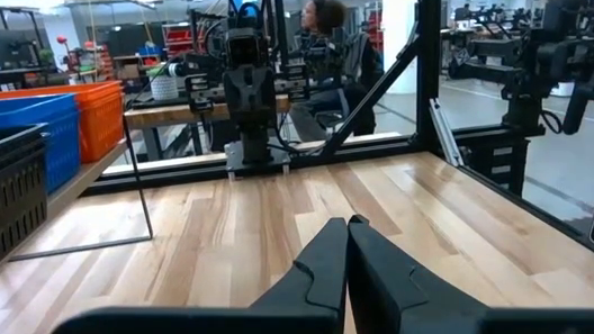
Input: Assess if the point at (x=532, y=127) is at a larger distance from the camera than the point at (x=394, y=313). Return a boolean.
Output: true
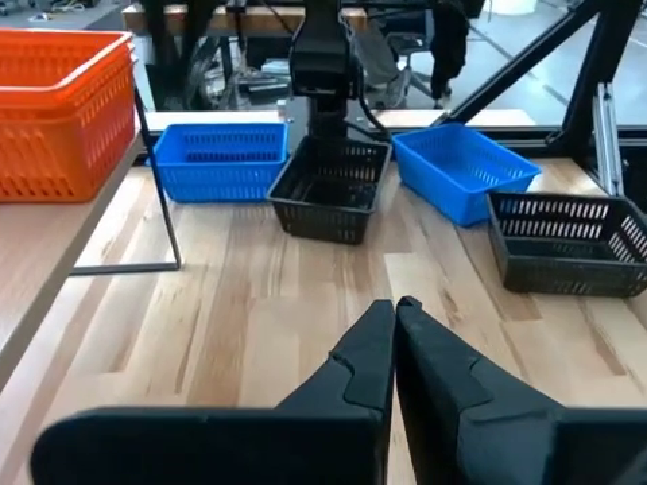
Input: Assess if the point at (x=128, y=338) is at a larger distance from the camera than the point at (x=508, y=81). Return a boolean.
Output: false
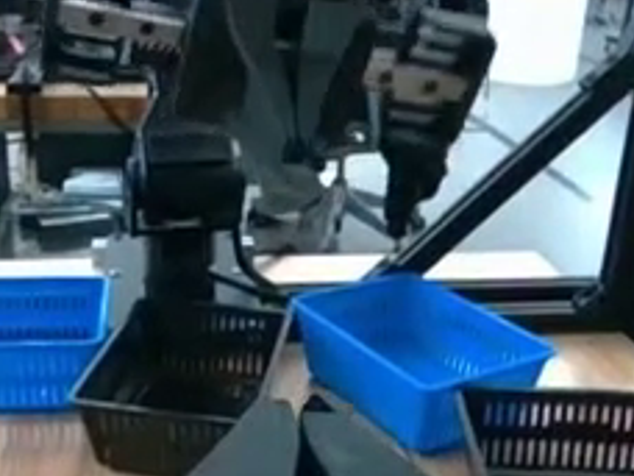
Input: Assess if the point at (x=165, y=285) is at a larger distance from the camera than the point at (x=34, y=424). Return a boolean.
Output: true
